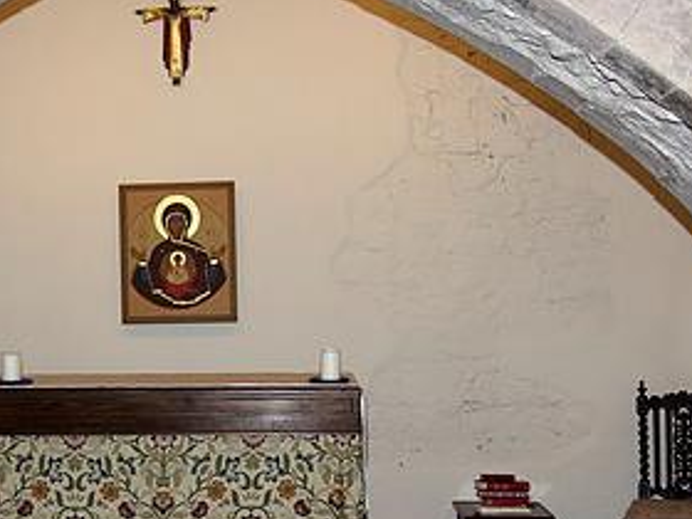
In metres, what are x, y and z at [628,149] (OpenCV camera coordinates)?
(0.62, -0.24, 2.92)

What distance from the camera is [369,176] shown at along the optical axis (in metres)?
5.54

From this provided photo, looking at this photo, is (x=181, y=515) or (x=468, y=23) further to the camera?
(x=181, y=515)

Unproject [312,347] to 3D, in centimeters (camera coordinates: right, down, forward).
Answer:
(-15, 38, 552)

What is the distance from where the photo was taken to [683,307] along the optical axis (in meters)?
5.56

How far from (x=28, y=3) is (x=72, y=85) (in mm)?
402

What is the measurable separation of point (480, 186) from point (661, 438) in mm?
1293

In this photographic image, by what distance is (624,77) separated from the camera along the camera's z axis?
2.50 metres

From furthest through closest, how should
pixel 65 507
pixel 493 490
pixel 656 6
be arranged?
pixel 493 490 > pixel 65 507 > pixel 656 6

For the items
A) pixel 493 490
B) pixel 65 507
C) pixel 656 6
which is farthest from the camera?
pixel 493 490

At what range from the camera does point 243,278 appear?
5509 millimetres

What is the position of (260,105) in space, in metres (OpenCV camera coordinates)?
(-0.37, -0.67, 5.52)

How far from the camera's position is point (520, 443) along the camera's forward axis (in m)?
5.53

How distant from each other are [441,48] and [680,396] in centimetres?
176

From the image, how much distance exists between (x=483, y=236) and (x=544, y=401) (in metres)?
0.76

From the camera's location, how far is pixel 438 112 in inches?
218

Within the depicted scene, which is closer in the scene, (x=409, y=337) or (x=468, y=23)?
(x=468, y=23)

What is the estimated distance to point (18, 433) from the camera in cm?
414

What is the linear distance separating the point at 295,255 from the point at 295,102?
2.17 feet

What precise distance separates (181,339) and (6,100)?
1.31m

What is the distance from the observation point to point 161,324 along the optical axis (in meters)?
5.51

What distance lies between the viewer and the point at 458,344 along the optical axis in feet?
18.1

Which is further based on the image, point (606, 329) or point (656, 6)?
point (606, 329)
